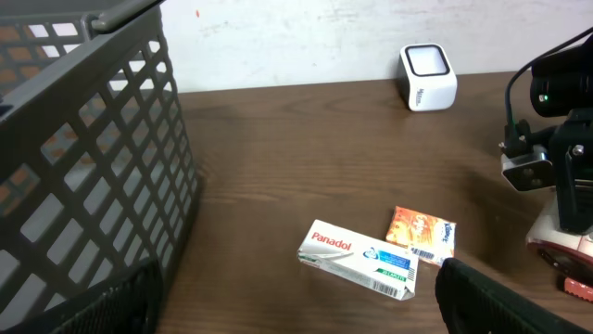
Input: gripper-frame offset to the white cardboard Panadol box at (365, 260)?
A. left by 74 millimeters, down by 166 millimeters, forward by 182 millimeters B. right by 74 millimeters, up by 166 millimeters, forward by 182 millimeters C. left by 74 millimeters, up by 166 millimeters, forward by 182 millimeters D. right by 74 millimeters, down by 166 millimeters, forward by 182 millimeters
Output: D.
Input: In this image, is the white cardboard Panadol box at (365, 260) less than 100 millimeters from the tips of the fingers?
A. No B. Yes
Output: A.
